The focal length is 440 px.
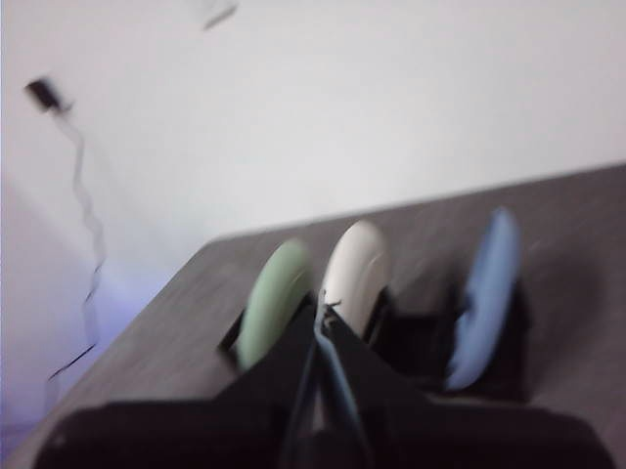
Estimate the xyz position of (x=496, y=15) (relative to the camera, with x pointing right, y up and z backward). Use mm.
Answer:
(249, 311, -630)

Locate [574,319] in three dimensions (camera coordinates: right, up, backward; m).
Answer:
(0.289, -0.099, -0.504)

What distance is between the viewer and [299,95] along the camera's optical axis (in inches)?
32.84

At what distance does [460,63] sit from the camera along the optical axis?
27.14 inches

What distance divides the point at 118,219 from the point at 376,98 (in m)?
0.92

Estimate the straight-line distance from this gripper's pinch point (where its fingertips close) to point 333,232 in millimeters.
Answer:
809

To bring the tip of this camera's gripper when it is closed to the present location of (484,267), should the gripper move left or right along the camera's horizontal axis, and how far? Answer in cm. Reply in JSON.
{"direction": "right", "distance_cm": 14.4}

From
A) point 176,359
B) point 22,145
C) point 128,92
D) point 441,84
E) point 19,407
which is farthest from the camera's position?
point 19,407

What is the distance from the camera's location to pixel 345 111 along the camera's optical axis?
0.82 meters

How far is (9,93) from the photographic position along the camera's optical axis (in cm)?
114.9

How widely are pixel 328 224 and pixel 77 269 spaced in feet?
3.37

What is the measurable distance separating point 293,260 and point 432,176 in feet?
1.26

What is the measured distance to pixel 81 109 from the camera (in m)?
1.09

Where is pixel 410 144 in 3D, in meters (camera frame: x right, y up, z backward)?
(0.165, 0.164, -0.811)

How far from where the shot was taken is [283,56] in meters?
0.80

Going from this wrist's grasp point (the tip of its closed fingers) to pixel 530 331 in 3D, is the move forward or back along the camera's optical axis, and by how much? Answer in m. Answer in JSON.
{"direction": "forward", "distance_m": 0.384}

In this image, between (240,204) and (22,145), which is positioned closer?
(240,204)

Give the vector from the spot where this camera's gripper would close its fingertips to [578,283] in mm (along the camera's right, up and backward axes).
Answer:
(315, -36, -408)

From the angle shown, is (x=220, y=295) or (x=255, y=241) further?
(x=255, y=241)

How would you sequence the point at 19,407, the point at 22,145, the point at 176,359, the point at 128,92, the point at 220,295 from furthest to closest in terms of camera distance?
the point at 19,407 → the point at 22,145 → the point at 128,92 → the point at 220,295 → the point at 176,359

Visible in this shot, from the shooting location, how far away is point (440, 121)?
2.501 feet

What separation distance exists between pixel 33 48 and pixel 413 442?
1.26m

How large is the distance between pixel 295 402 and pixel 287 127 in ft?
2.78

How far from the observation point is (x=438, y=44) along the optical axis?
2.244 feet

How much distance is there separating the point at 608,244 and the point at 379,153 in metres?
0.42

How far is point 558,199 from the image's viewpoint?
687 mm

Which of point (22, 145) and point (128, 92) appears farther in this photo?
point (22, 145)
